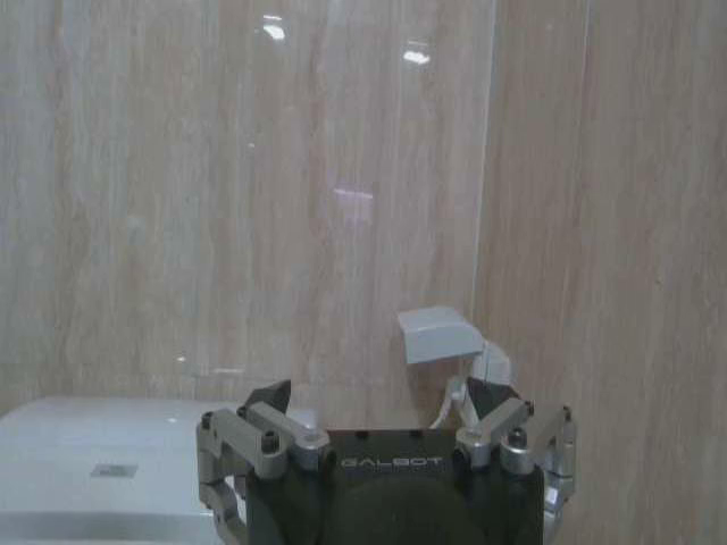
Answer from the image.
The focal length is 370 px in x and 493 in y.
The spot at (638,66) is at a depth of 31.5 centimetres.
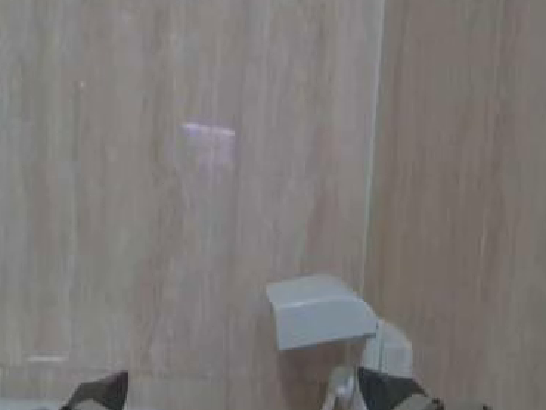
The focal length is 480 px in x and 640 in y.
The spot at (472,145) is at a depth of 43.6 centimetres.
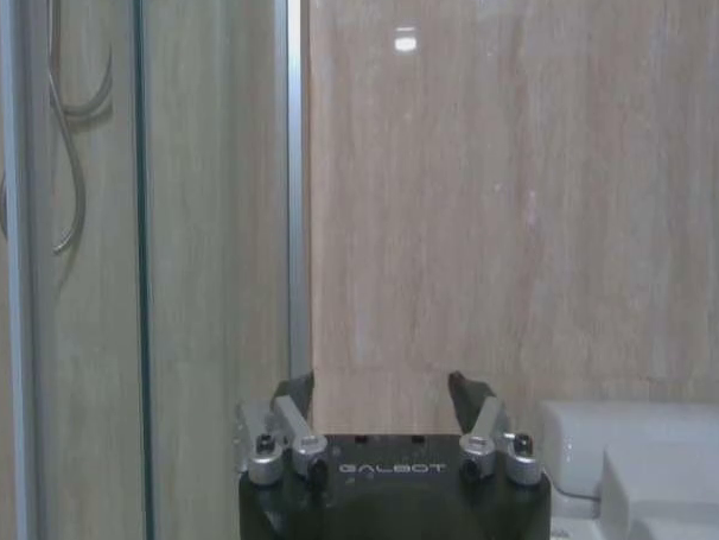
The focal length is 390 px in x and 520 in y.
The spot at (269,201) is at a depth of 60.9 centimetres.
